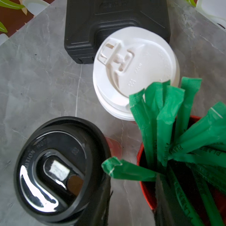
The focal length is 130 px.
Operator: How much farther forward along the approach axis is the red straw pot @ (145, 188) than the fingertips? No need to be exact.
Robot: around 2 cm
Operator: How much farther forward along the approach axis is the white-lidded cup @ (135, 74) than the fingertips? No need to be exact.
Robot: around 6 cm
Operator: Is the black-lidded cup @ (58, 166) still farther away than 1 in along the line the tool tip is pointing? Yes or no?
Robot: no
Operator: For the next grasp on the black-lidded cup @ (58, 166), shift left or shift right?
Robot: left
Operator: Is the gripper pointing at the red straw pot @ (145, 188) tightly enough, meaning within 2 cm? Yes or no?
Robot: no
